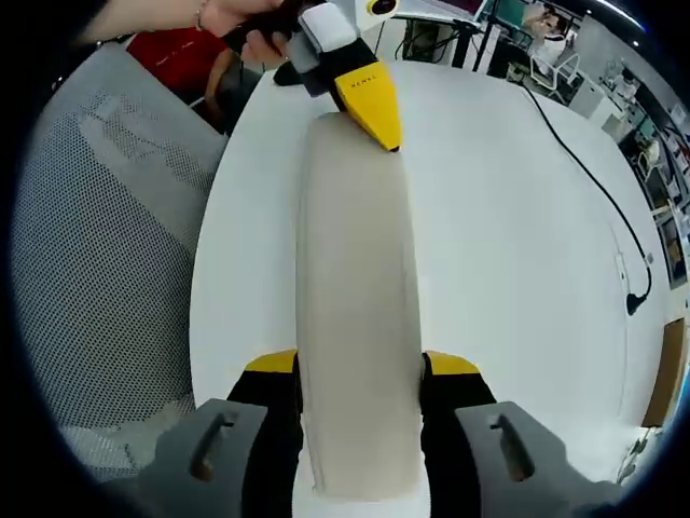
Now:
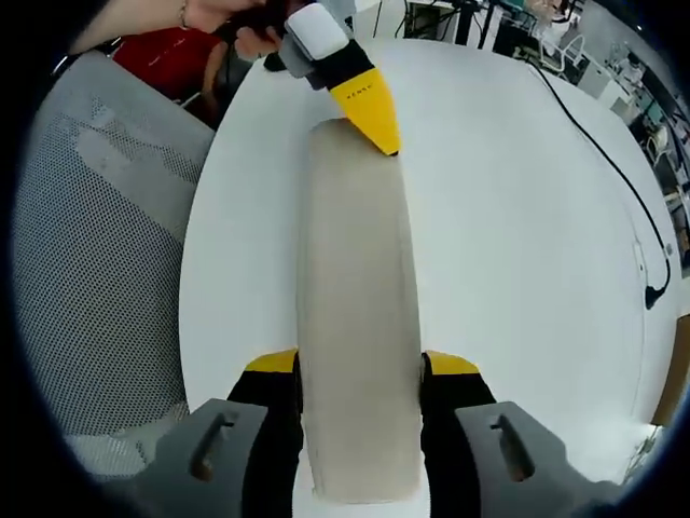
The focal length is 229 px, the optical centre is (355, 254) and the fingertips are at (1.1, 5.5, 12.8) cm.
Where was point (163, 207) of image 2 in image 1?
[173, 213]
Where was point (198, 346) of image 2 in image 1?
[207, 345]
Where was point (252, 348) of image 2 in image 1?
[254, 348]
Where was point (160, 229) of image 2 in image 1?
[167, 233]
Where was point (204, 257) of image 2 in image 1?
[214, 264]
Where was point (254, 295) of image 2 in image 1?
[263, 298]
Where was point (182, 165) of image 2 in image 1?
[194, 173]
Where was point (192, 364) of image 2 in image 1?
[201, 360]
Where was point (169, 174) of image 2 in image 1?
[181, 180]
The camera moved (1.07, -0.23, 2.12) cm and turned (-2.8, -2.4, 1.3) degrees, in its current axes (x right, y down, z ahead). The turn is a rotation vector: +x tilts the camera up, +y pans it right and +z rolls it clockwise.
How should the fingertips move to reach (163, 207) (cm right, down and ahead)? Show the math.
Match in image 1: (173, 213)
Lens distortion: too large to triangulate
Depth by eye ≈ 17.0 cm
Right of the camera ≈ -19.8 cm
Down from the camera ≈ -4.8 cm
Offset = (right, down, depth) - fingertips = (-19.8, -4.8, 17.0) - (1.1, 5.5, 12.8) = (-20.9, -10.3, 4.2) cm
Between the fingers? no
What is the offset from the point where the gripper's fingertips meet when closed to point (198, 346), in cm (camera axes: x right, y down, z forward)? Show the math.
Match in image 1: (207, 345)
Lens distortion: too large to triangulate
Depth by eye ≈ 14.8 cm
Right of the camera ≈ -13.2 cm
Down from the camera ≈ 7.8 cm
Offset = (right, down, depth) - fingertips = (-13.2, 7.8, 14.8) - (1.1, 5.5, 12.8) = (-14.3, 2.3, 2.0) cm
Between the fingers? no
